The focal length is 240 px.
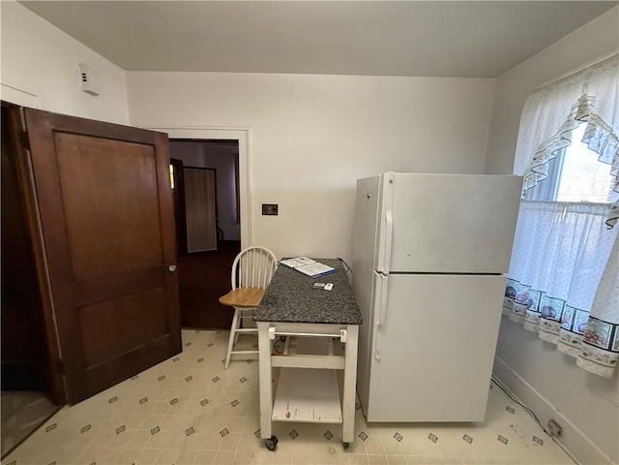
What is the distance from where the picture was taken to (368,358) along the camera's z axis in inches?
59.9

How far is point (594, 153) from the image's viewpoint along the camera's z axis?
4.38 feet

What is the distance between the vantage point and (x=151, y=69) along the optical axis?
2111 millimetres

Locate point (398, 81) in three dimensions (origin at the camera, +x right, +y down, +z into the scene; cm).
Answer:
(79, -133, 214)

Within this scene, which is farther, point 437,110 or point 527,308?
point 437,110

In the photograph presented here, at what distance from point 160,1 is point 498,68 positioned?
95.0 inches

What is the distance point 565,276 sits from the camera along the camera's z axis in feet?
4.73

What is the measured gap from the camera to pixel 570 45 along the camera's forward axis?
4.96 feet

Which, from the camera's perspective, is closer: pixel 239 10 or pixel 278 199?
pixel 239 10

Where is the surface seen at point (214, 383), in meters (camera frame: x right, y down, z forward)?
(-0.74, 1.18, 1.90)

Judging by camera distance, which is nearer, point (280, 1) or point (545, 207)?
point (280, 1)

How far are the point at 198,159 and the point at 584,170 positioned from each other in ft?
19.7

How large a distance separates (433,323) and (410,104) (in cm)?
184

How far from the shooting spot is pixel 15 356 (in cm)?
170

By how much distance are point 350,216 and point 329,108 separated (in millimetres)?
998

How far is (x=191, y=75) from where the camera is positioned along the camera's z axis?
2146 millimetres

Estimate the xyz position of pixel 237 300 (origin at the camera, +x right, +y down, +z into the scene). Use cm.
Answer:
(-62, 59, 209)

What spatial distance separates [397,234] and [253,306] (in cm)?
130

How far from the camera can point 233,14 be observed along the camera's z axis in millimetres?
1412

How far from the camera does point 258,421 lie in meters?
1.58

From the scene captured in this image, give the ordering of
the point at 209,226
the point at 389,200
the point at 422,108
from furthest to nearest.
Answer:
the point at 209,226 → the point at 422,108 → the point at 389,200

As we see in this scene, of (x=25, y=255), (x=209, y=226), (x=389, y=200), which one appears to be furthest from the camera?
(x=209, y=226)

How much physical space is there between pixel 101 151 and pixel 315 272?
5.69 ft
